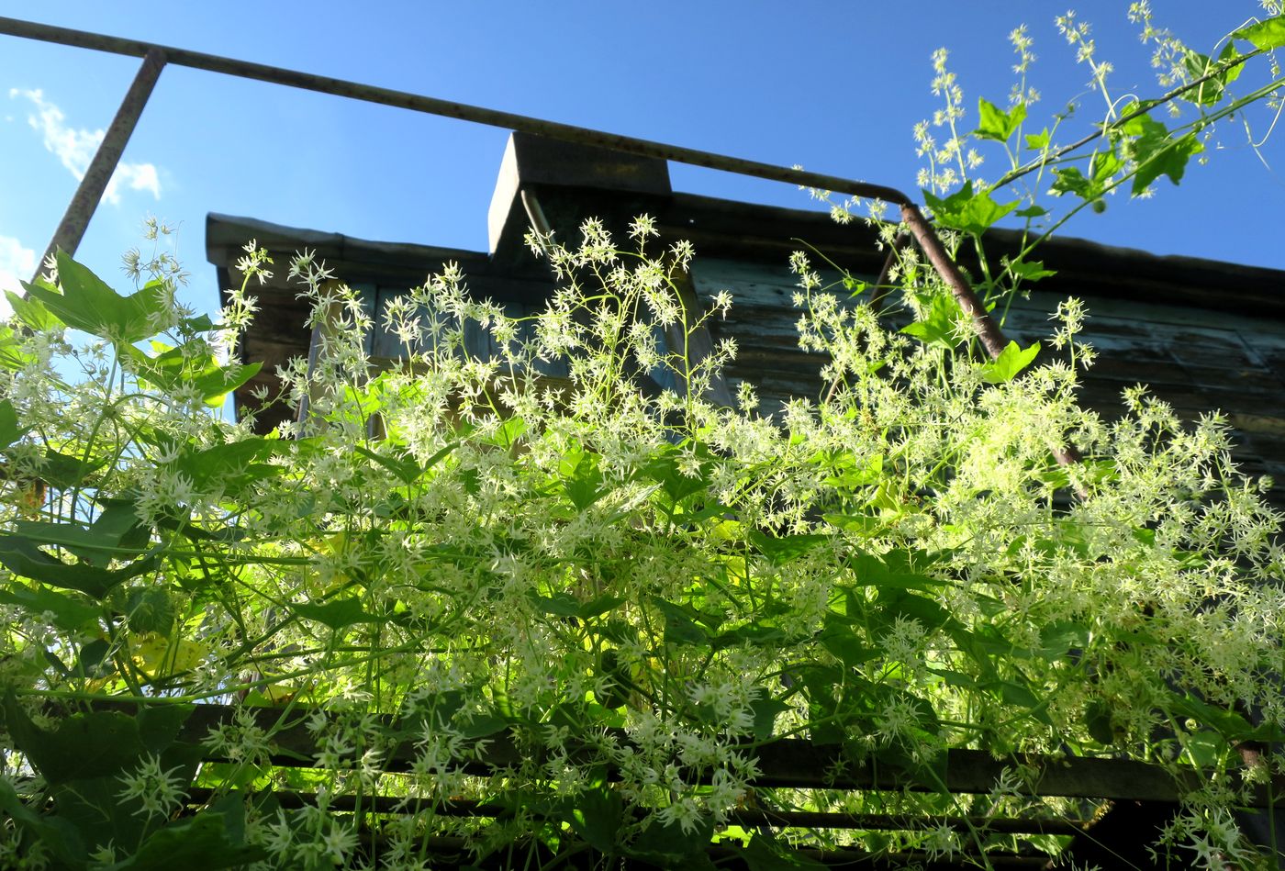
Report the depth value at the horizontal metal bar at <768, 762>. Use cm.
116.2cm
